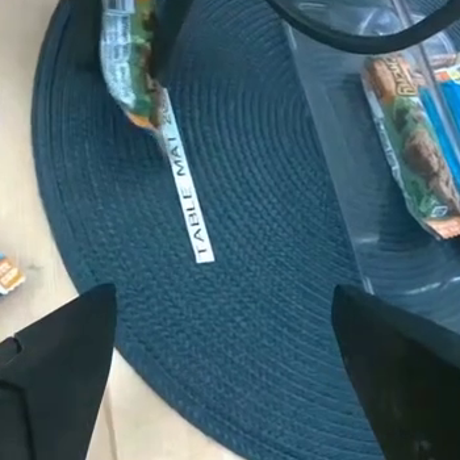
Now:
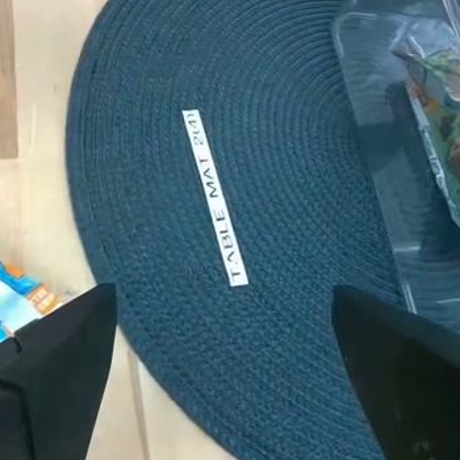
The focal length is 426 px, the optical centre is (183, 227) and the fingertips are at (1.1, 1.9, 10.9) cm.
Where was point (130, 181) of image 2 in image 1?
[96, 157]
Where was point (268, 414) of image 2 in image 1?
[232, 387]
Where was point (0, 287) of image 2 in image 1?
out of view
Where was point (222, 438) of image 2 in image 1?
[186, 410]
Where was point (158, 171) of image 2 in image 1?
[124, 149]
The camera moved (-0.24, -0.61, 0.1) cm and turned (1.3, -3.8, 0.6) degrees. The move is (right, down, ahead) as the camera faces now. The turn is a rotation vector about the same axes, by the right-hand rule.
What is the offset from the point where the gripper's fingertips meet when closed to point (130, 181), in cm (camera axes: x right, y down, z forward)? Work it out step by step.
In image 1: (96, 157)
Lens distortion: small
Corrected for the turn = (96, 157) rotated by (-1.3, 3.8, -0.6) degrees = (125, 168)
Parallax in y = 168 - 181 = -13 px
Pixels from centre = 168 - 227 = -59 px
Depth = (focal length · move down - pixels from centre · move ahead) / parallax = (426 · (-0.61) - (-59) · 0.1) / (-13) = (-259.86 - (-5.9)) / (-13) = -253.96 / (-13) = 19.5 cm
Right of the camera = (x - centre x) · depth / focal length = (130 - 183) · 19.5 / 426 = -2.4 cm
Down from the camera = (y - centre y) · depth / focal length = (181 - 227) · 19.5 / 426 = -2.1 cm
Offset = (right, down, depth) - fingertips = (-2.4, -2.1, 19.5) - (1.1, 1.9, 10.9) = (-3.5, -4.0, 8.6) cm
Between the fingers? no
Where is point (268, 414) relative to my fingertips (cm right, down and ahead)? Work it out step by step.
In image 1: (232, 387)
Lens distortion: small
Corrected for the turn = (232, 387) rotated by (-1.3, 3.8, -0.6) degrees = (263, 399)
Parallax in y = 399 - 414 = -15 px
Pixels from centre = 399 - 227 = 172 px
Depth = (focal length · move down - pixels from centre · move ahead) / parallax = (426 · (-0.61) - 172 · 0.1) / (-15) = (-259.86 - 17.2) / (-15) = -277.06 / (-15) = 18.5 cm
Right of the camera = (x - centre x) · depth / focal length = (268 - 183) · 18.5 / 426 = 3.7 cm
Down from the camera = (y - centre y) · depth / focal length = (414 - 227) · 18.5 / 426 = 8.1 cm
Offset = (right, down, depth) - fingertips = (3.7, 8.1, 18.5) - (1.1, 1.9, 10.9) = (2.6, 6.2, 7.6) cm
Between the fingers? no
